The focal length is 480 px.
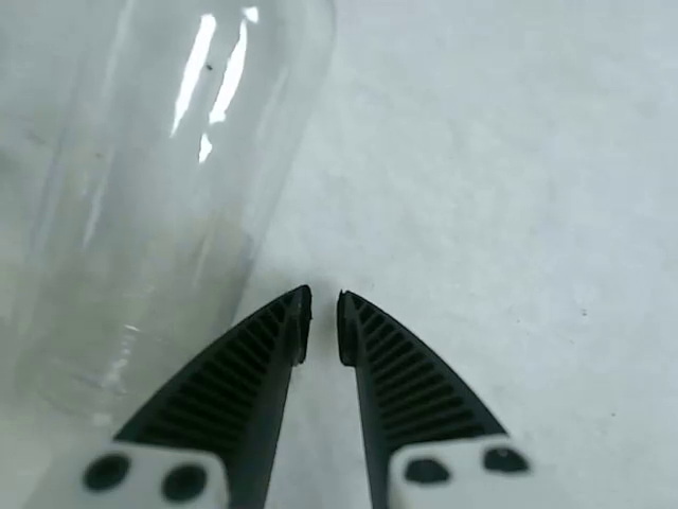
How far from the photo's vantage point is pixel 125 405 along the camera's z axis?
0.478 feet

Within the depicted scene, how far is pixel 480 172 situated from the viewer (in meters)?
0.154

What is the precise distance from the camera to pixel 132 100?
0.421ft

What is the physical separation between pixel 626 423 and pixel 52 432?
0.639ft

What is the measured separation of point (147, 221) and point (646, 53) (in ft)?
0.525

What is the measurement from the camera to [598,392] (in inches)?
6.79

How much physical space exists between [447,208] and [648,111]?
72 mm

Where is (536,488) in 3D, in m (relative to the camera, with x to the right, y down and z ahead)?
(0.029, 0.036, 0.075)

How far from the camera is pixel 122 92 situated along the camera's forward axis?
0.128 meters

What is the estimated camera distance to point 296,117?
142mm

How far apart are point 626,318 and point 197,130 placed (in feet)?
0.504

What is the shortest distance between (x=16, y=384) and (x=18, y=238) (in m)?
0.045

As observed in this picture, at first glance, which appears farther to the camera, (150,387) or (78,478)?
(150,387)

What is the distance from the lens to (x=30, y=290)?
0.137 meters

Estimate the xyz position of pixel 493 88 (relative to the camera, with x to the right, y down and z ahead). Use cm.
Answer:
(4.5, -5.2, 14.9)

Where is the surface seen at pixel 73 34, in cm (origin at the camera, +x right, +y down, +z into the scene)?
(-7.3, -5.8, 12.6)

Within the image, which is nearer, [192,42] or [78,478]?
[78,478]

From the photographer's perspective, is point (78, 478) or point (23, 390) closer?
point (78, 478)

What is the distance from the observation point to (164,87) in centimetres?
12.8

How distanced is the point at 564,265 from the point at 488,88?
0.064 m

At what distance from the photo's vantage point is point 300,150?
0.146m
